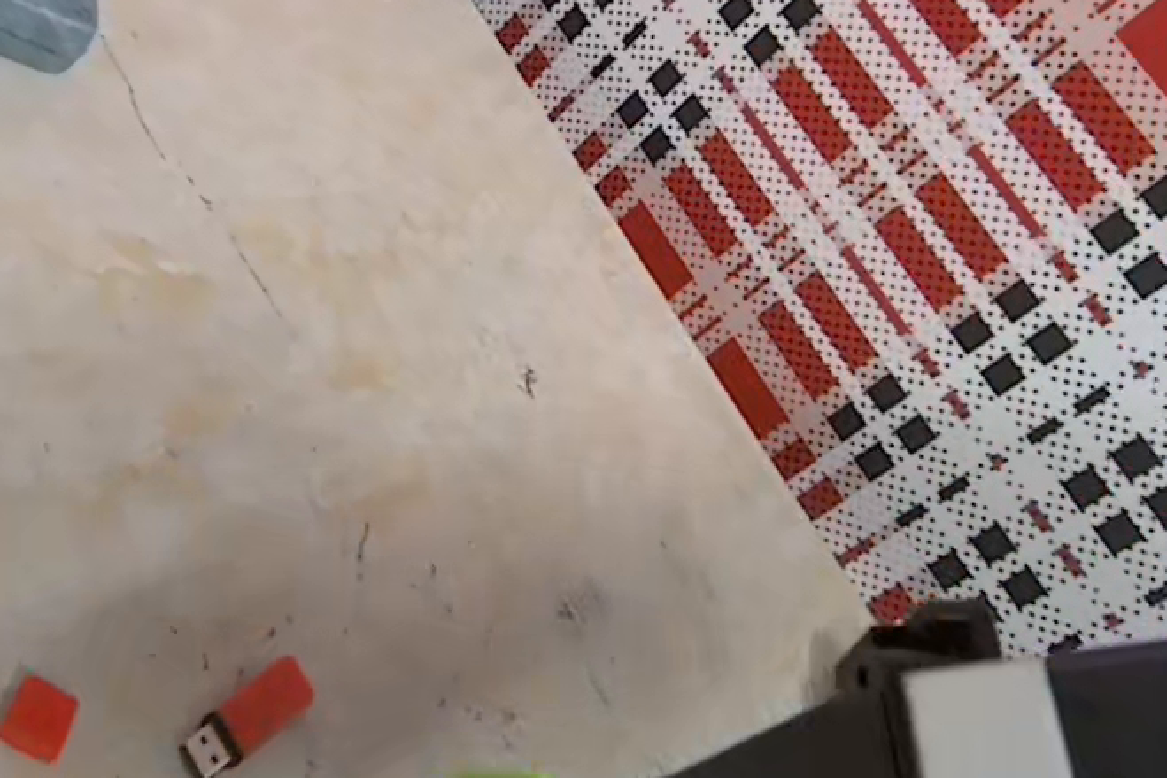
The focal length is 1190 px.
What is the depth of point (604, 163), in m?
0.897
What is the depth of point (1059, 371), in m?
0.744
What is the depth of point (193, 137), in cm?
53.7
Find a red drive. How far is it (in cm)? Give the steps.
Location: (268, 702)
Edge pixels: (190, 767), (303, 675)
Size in the image = √((303 - 190)² + (767 - 675)²) = 146 px
Real size ≈ 4.6 cm
Distance from the camera = focal length × real size / size in the image = 1190 × 4.6 / 146 = 37.5 cm
